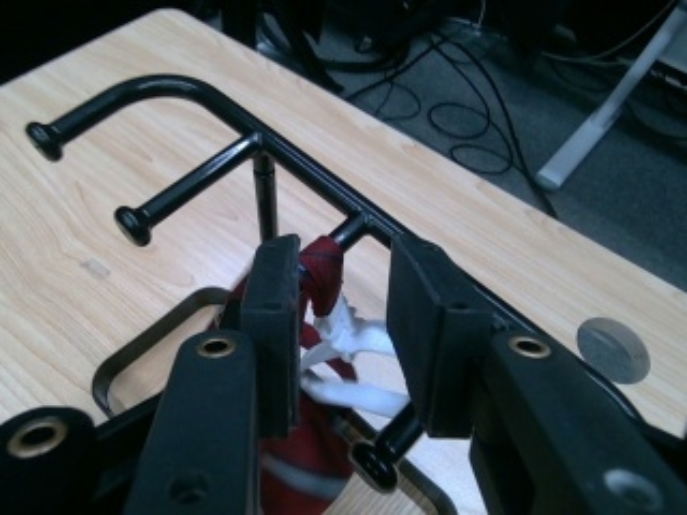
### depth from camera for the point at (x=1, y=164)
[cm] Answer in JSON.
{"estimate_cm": 35.8}

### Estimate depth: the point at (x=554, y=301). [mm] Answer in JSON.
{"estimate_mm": 353}

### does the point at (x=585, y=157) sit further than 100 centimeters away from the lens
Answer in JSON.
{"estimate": true}

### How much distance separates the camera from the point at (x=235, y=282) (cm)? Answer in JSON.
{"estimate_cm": 32.7}

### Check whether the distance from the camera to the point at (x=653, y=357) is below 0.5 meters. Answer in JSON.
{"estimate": true}

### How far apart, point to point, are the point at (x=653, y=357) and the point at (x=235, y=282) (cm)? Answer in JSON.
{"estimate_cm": 29.6}

